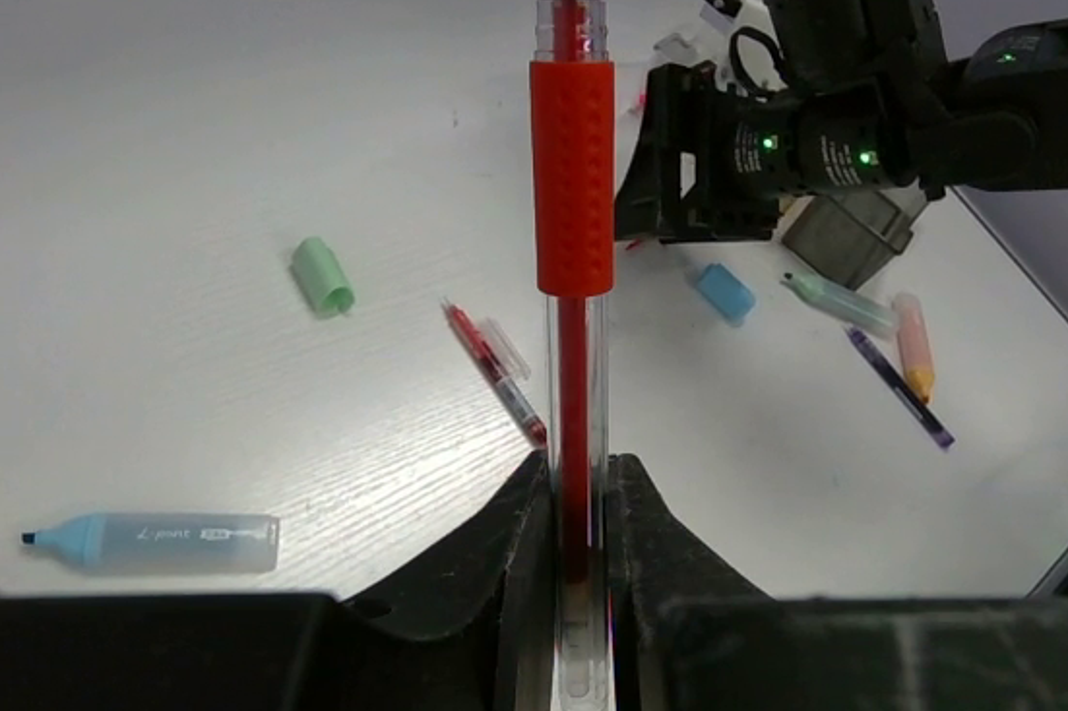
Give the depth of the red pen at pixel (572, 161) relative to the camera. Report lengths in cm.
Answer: 9.4 cm
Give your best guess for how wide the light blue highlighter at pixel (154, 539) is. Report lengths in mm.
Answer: 28 mm
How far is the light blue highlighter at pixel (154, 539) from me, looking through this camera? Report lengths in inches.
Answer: 13.1 in
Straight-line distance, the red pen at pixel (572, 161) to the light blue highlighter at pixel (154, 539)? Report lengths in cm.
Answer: 32.5 cm
